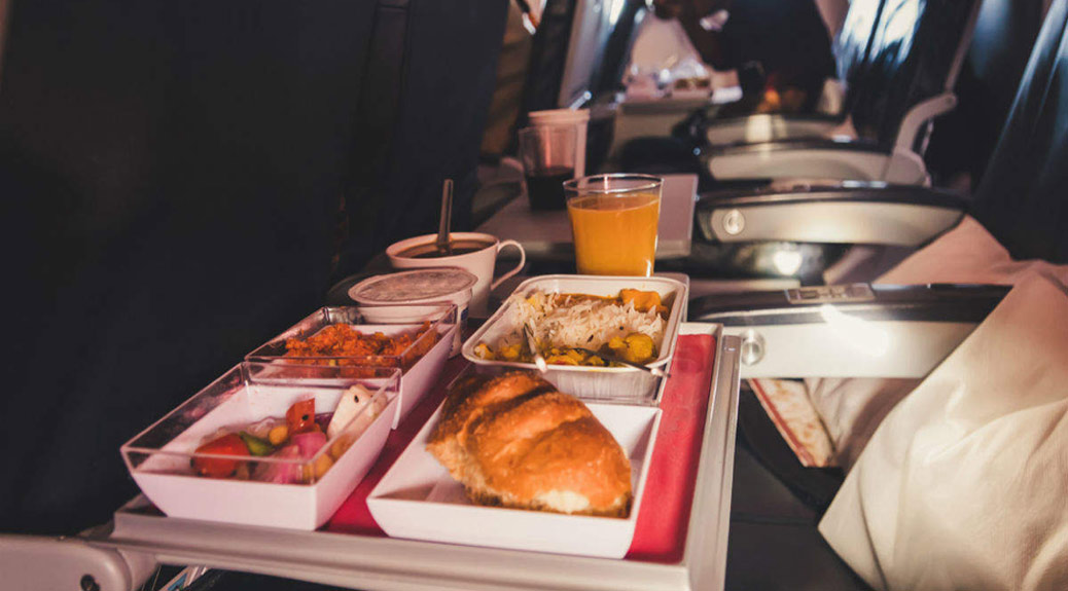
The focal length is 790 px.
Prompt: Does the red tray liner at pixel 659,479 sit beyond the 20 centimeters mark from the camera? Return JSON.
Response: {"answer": true}

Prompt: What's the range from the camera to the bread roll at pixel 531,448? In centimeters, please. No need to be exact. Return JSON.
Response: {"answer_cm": 44}

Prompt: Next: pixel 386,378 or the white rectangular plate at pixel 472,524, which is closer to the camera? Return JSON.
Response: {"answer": "white rectangular plate at pixel 472,524"}

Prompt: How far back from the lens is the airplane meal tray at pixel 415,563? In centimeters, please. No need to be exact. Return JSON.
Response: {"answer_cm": 42}

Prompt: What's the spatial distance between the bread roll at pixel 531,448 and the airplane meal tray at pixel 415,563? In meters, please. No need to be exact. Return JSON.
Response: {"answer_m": 0.09}

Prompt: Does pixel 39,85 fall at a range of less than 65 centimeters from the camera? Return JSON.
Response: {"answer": true}

